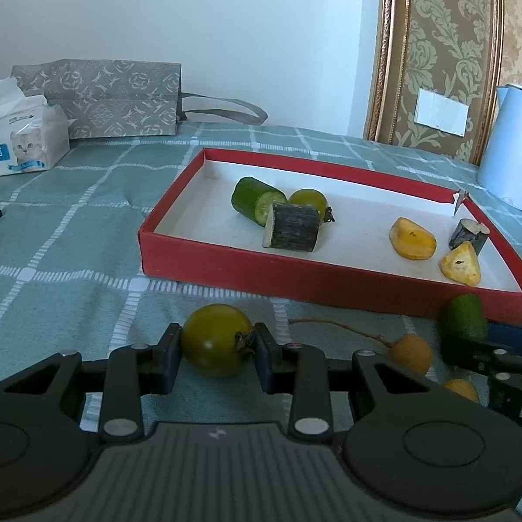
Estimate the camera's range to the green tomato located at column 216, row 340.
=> 128 millimetres
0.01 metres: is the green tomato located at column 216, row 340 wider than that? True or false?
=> True
